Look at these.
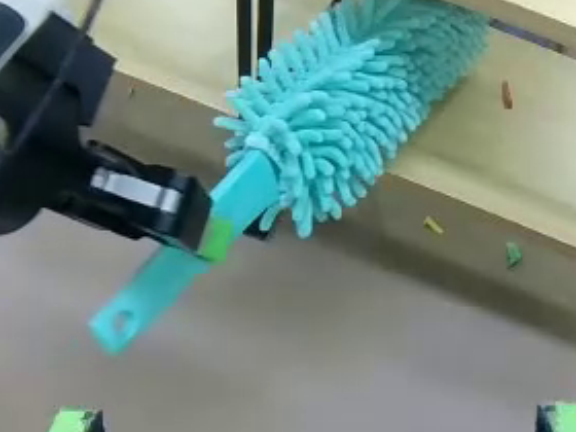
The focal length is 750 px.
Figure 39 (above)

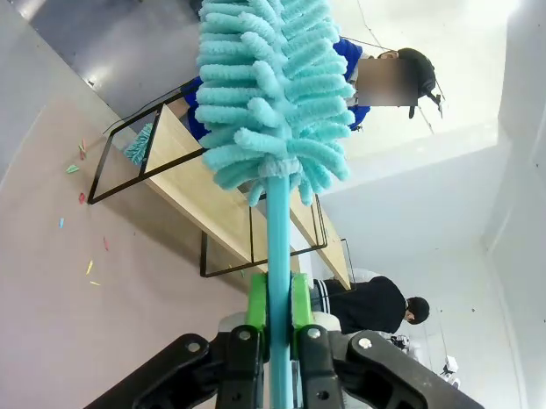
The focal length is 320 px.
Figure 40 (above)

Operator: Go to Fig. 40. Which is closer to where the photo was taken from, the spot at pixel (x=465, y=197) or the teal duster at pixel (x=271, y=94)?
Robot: teal duster at pixel (x=271, y=94)
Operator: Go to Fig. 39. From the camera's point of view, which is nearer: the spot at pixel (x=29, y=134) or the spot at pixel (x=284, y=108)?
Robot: spot at pixel (x=29, y=134)
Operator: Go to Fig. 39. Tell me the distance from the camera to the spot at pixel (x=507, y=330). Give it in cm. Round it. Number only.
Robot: 66
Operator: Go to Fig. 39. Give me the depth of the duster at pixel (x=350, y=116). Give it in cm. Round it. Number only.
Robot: 44
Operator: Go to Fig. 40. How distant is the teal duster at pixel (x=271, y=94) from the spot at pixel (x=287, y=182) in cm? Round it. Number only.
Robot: 4
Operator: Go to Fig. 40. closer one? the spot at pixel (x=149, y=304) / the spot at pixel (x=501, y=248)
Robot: spot at pixel (x=149, y=304)
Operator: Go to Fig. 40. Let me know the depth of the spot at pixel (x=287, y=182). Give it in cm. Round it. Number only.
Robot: 13
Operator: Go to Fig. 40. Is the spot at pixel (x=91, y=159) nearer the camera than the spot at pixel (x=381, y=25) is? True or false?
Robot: true
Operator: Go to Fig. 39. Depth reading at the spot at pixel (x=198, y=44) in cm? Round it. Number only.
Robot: 61
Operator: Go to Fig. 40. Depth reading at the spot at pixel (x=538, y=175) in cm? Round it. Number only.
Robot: 191
